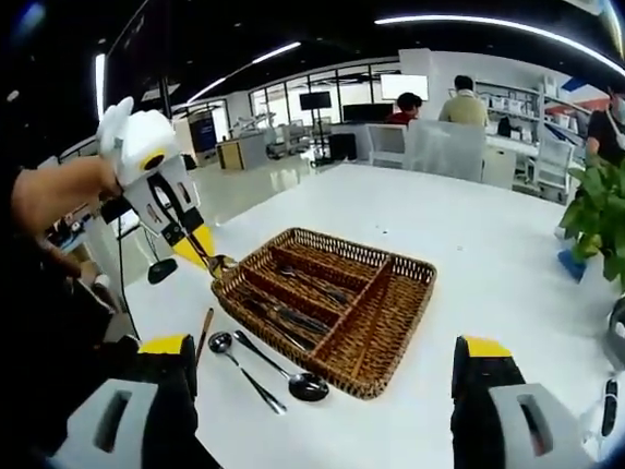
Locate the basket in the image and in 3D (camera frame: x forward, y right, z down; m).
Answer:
[395,331], at (0.324, 0.130, 0.153)

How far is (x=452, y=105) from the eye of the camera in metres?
1.54

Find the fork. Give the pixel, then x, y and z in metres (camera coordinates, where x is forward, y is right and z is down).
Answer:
(221, 265), at (0.232, -0.097, 0.033)

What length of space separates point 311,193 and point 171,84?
580.8 centimetres

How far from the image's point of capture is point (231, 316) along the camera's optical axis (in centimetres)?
39.9

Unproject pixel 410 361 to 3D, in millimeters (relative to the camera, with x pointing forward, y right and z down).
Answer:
(277, 141, 186)

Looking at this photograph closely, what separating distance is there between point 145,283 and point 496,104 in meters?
5.53

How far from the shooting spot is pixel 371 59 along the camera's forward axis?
4302mm

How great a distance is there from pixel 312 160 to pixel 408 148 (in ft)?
12.98

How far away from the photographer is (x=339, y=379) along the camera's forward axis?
245 mm

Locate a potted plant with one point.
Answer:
[615, 212]

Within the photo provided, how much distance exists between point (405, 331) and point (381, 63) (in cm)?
596.7

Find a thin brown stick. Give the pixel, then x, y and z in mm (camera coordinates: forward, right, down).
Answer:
(204, 333), at (369, -204, 184)

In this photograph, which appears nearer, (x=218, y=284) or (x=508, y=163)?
(x=218, y=284)

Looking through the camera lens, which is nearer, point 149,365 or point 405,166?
point 149,365

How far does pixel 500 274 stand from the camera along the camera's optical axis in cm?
38.4

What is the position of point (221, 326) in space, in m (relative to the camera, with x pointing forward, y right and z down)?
(0.382, -0.170, 0.171)

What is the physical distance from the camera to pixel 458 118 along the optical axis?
1.52m

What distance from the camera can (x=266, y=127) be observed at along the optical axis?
214.72 inches

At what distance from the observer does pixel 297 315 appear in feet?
1.24

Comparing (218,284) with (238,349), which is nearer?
(238,349)
